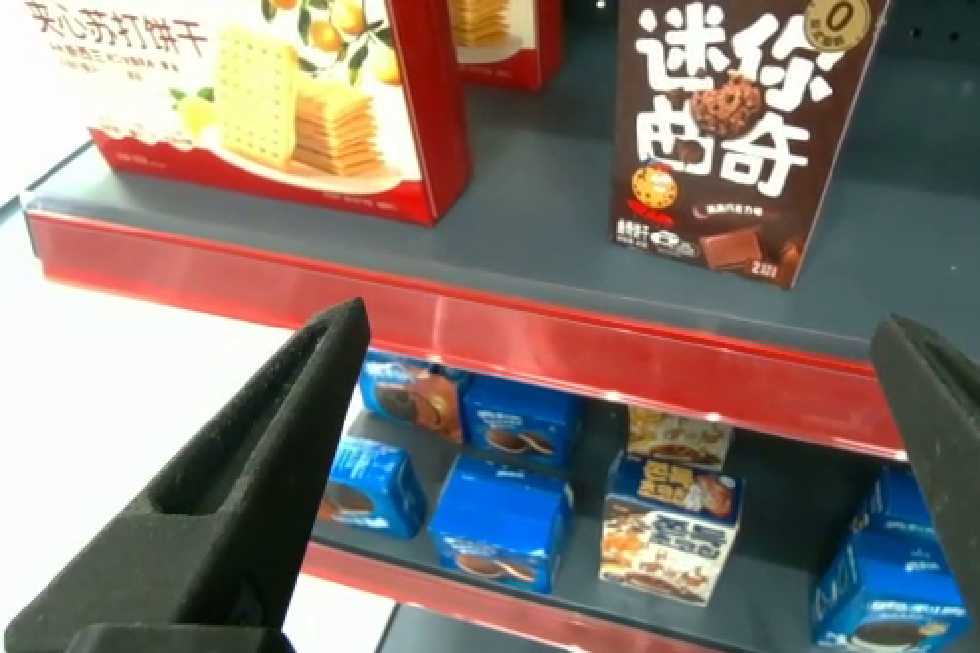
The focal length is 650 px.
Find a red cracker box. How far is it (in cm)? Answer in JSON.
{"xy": [272, 97], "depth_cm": 28.1}
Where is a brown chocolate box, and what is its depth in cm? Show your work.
Position in the image: (741, 70)
Opposite edges: (616, 134), (839, 143)
Size in pixels = √((839 - 616)² + (143 - 134)²) = 223 px
Real size ≈ 8.3 cm
Depth = focal length · real size / size in pixels = 650 · 8.3 / 223 = 24.2 cm
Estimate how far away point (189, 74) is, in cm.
28.4
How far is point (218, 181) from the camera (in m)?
0.322
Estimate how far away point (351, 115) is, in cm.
27.9
